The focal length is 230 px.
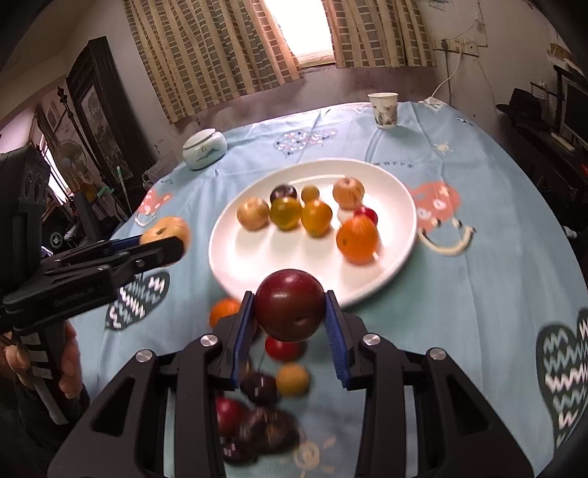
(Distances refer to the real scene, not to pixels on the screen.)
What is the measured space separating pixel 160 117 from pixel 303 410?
5.764 feet

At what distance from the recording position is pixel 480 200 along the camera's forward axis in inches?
8.76

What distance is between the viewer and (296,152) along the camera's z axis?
47.8cm

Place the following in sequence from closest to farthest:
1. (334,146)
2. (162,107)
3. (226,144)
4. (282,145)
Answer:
(334,146) → (282,145) → (226,144) → (162,107)

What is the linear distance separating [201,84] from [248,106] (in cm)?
32.4

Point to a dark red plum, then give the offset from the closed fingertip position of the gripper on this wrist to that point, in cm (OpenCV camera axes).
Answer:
(289, 310), offset (-0.2, -0.4, -2.6)

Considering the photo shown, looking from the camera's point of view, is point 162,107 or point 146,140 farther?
point 146,140

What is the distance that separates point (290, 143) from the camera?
1.724 ft

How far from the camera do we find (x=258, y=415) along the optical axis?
0.129m

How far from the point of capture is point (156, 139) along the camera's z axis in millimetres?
1374

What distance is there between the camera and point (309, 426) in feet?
0.446

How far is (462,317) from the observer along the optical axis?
153 millimetres

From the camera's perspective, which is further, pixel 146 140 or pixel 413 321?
pixel 146 140

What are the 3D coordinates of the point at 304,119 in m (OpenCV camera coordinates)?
(0.042, -0.363, 0.610)

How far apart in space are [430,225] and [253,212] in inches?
8.91

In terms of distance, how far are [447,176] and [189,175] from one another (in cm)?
62.1

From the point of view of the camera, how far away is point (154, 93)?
3.570 feet

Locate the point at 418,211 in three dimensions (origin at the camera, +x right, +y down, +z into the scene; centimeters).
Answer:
(16.3, -3.7, 25.6)
